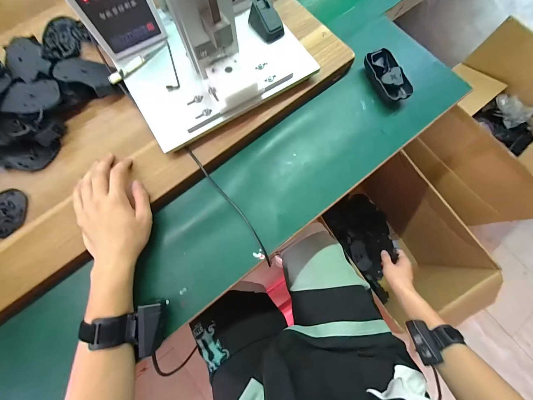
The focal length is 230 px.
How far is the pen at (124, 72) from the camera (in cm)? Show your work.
Edges: (109, 82), (144, 58)
True size across the line of sight ≈ 7.3 cm
Apparent size = √((144 − 109)² + (82 − 58)²) = 42 px
Distance from the camera = focal length × true size ÷ apparent size = 230 × 7.3 ÷ 42 = 40.0 cm
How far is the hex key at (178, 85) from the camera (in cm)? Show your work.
Edges: (168, 43), (169, 91)
True size across the line of sight ≈ 8.4 cm
Apparent size = √((169 − 168)² + (91 − 43)²) = 48 px
Distance from the camera = focal length × true size ÷ apparent size = 230 × 8.4 ÷ 48 = 40.2 cm
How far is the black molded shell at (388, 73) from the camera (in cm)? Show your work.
Edges: (371, 52), (400, 101)
True size across the line of sight ≈ 10.9 cm
Apparent size = √((400 − 371)² + (101 − 52)²) = 57 px
Distance from the camera = focal length × true size ÷ apparent size = 230 × 10.9 ÷ 57 = 44.0 cm
